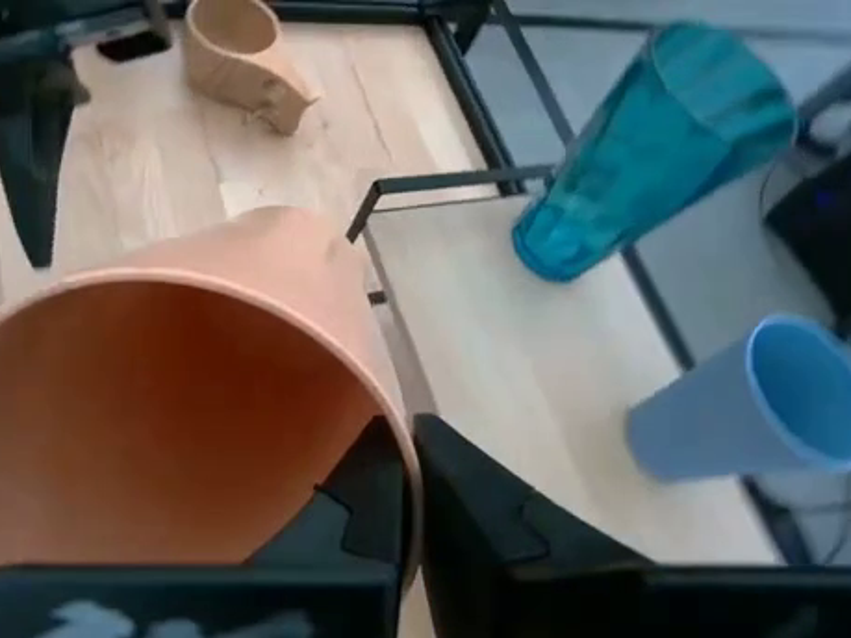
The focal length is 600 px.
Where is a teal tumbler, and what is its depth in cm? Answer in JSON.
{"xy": [690, 123], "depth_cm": 29.1}
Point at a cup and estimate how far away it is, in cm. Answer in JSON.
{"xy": [733, 401], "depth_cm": 30.4}
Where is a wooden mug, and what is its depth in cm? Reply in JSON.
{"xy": [241, 73], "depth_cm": 55.3}
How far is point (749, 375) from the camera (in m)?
0.29
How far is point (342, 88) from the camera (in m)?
0.65
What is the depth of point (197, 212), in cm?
53.6
